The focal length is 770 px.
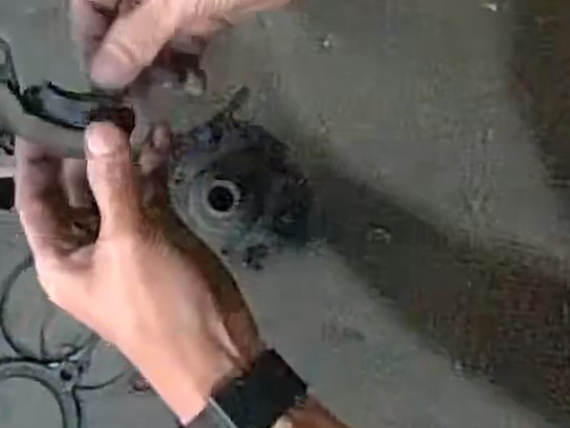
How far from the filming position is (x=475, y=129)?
528 mm

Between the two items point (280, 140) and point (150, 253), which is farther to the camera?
point (280, 140)

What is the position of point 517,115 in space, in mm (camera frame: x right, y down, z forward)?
(152, -66, 530)

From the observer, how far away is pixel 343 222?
50.3 centimetres

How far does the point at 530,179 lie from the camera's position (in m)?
0.522

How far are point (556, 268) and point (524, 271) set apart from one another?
0.064 ft

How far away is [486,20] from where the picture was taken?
20.85 inches

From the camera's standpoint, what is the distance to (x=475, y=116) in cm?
52.9

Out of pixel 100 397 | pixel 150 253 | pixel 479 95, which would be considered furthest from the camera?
pixel 479 95

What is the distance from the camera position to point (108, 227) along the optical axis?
12.31 inches

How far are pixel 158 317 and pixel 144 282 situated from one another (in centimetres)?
1.5

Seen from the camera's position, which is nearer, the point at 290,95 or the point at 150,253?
the point at 150,253

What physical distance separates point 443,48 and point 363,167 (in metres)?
0.099

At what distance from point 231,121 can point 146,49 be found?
17.9 cm

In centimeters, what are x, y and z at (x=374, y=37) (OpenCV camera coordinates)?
(6.0, -12.0, 52.3)

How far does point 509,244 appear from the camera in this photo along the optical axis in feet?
1.678

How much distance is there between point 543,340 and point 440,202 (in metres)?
0.102

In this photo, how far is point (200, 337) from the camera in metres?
0.309

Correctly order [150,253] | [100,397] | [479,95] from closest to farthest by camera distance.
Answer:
[150,253]
[100,397]
[479,95]

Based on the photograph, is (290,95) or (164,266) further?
(290,95)

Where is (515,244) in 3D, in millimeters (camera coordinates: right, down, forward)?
(143, 18, 511)

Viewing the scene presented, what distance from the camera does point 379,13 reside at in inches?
20.60

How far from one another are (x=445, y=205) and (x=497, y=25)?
0.420 feet
